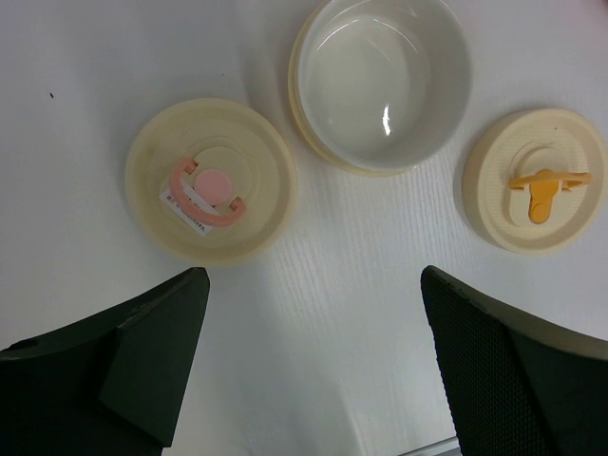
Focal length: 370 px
[INFO] closer: the spot at pixel [291, 63] or the spot at pixel [125, 385]: the spot at pixel [125, 385]
[INFO] the spot at pixel [209, 122] depth (from camera): 0.247 m
[INFO] lens-to-spot at pixel [397, 342] distance: 0.316 m
[INFO] range to the spot at pixel [225, 408]: 0.304 m
[INFO] viewer distance to the spot at pixel [506, 205]: 0.289 m
